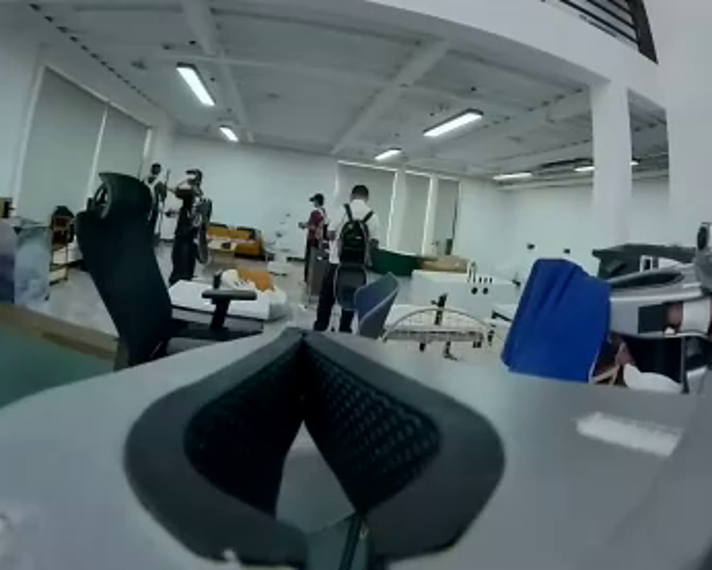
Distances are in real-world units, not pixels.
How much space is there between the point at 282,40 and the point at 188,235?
2489 millimetres

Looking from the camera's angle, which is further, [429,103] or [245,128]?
[245,128]

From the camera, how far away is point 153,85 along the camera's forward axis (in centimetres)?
321.2

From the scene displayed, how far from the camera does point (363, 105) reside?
372.7 centimetres

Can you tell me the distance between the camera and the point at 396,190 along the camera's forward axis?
543.1 centimetres

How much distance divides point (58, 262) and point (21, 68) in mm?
2291

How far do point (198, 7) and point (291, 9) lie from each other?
2.329 feet

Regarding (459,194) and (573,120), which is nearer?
(573,120)

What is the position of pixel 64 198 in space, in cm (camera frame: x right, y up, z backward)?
(-375.3, 86.9, -288.8)

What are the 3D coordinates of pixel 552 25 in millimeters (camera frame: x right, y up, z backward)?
(1525, 1676, -1599)

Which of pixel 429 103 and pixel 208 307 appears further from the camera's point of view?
pixel 429 103

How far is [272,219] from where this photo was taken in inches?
210.80

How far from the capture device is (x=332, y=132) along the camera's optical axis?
15.442 ft

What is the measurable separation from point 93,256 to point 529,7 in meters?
2.83

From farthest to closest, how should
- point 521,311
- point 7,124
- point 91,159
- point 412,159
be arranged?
point 412,159 → point 91,159 → point 7,124 → point 521,311

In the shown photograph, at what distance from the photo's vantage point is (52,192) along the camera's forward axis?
261.7cm

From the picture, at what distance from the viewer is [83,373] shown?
1372 millimetres

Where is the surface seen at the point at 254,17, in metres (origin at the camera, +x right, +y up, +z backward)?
(-0.744, 2.070, -1.751)

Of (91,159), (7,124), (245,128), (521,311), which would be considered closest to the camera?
(521,311)

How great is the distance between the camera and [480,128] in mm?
4161

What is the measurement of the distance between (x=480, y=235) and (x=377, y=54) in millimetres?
4383

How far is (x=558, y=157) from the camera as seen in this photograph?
16.004 ft

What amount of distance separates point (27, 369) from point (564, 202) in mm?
7704
